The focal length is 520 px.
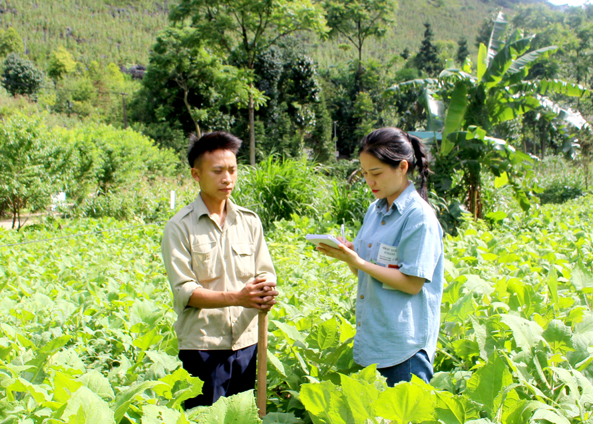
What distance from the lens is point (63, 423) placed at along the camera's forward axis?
1.17 meters

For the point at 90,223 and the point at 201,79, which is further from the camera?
the point at 201,79

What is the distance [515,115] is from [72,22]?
7529cm

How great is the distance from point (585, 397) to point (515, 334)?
283 millimetres

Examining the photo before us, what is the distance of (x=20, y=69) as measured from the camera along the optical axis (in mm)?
40116

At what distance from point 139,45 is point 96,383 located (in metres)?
72.1

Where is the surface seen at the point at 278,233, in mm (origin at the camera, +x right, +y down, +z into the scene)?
(-238, 285, 6937)

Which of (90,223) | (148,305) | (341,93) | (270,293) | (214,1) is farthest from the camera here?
(341,93)

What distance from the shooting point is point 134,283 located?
12.9ft

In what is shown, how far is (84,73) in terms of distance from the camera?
48227mm

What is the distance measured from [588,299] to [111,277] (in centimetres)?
344

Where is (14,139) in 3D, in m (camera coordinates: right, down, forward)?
(-6.10, -1.57, 11.40)

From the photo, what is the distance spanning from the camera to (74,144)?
13393mm

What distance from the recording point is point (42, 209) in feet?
39.0

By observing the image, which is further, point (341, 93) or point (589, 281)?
point (341, 93)

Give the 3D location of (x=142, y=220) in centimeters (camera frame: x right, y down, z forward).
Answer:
(-316, 18, 1070)

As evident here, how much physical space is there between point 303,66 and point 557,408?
32.7 meters

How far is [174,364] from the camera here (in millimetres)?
1917

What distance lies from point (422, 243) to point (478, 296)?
0.75 m

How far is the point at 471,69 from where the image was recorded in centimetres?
990

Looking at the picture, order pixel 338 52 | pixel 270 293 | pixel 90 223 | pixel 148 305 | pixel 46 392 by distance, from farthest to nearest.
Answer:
pixel 338 52 > pixel 90 223 > pixel 148 305 > pixel 270 293 > pixel 46 392

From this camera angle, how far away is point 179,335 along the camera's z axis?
2.10 metres

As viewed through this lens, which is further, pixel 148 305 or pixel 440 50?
pixel 440 50
